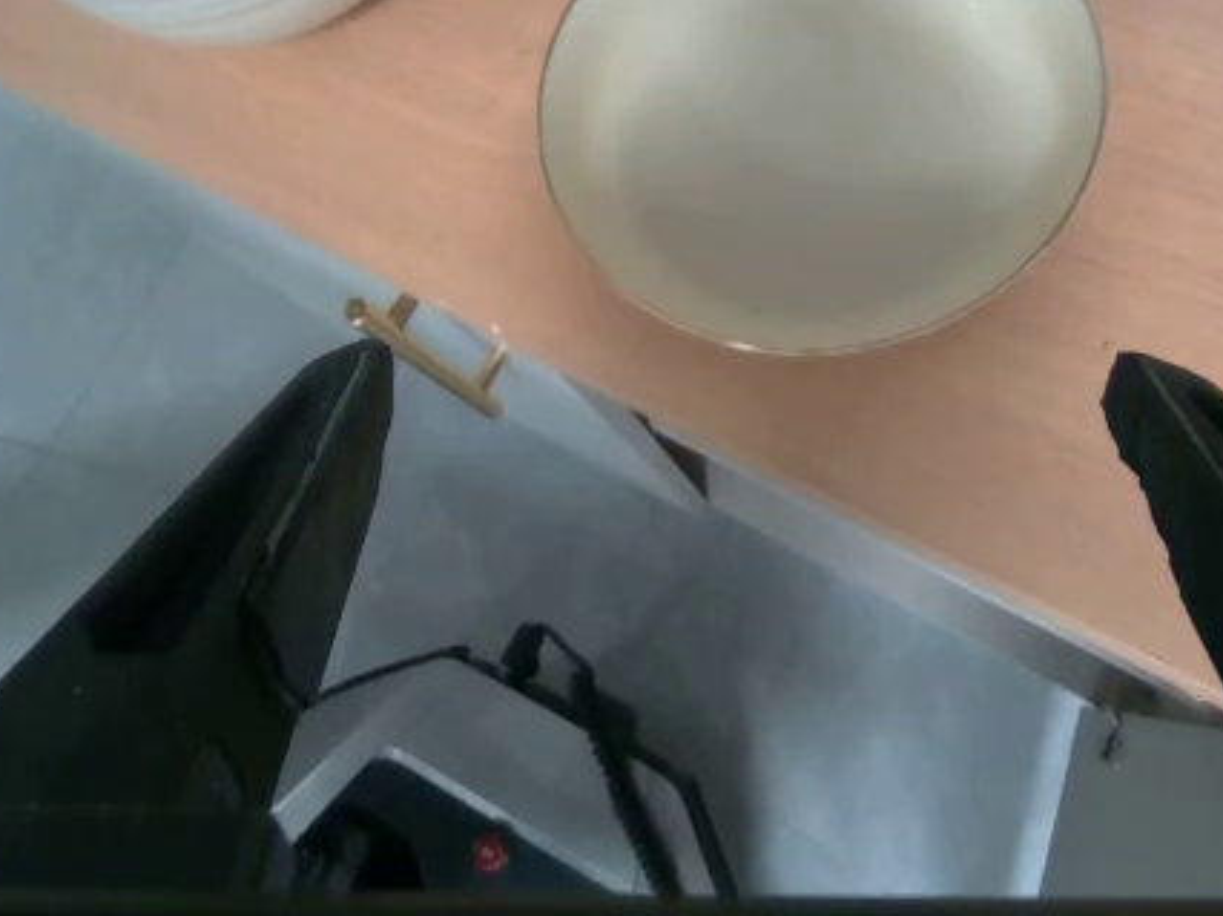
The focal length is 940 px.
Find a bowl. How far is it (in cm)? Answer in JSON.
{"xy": [822, 87], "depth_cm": 27.8}
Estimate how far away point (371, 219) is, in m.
0.302
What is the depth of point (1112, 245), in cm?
25.3
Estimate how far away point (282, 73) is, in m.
0.319
